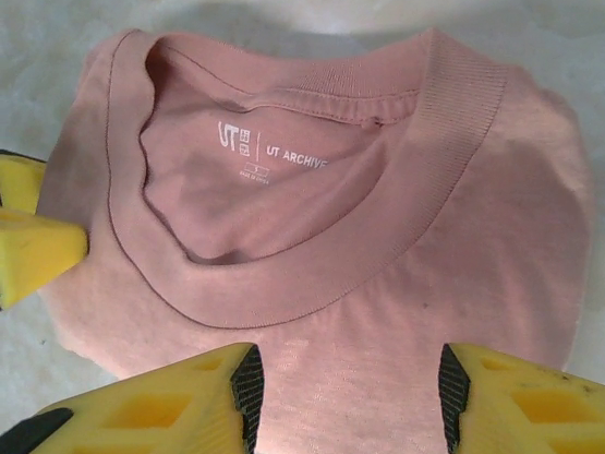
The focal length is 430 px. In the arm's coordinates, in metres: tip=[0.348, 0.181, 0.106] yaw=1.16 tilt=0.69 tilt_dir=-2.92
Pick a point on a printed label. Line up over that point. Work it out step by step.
Printed label: pixel (267, 154)
Spot straight below the gripper: (430, 316)
Error right in the picture ≈ -0.071 m
Error up in the picture ≈ 0.064 m
Picture right, in the arm's axes = (cos(yaw), sin(yaw)) = (cos(1.16), sin(1.16)) = (0.399, 0.917)
Picture up, in the arm's axes = (-sin(yaw), cos(yaw)) = (-0.917, 0.399)
Move = error right * picture right + error up * picture up = -0.071 * (0.399, 0.917) + 0.064 * (-0.917, 0.399) = (-0.087, -0.040) m
Target = tip + move = (0.348, 0.181) + (-0.087, -0.040) = (0.261, 0.141) m
Distance to move = sqrt((-0.087)^2 + (-0.040)^2) = 0.096 m
Lined up already (within 0.02 m)? 0.096 >= 0.02, so no
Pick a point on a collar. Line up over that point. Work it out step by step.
Collar: pixel (328, 285)
Spot straight below the gripper: (430, 316)
Error right in the picture ≈ -0.036 m
Error up in the picture ≈ 0.010 m
Picture right, in the arm's axes = (cos(yaw), sin(yaw)) = (cos(1.16), sin(1.16)) = (0.399, 0.917)
Picture up, in the arm's axes = (-sin(yaw), cos(yaw)) = (-0.917, 0.399)
Move = error right * picture right + error up * picture up = -0.036 * (0.399, 0.917) + 0.010 * (-0.917, 0.399) = (-0.024, -0.029) m
Target = tip + move = (0.348, 0.181) + (-0.024, -0.029) = (0.324, 0.152) m
Distance to move = sqrt((-0.024)^2 + (-0.029)^2) = 0.038 m
Lined up already (within 0.02 m)? 0.038 >= 0.02, so no
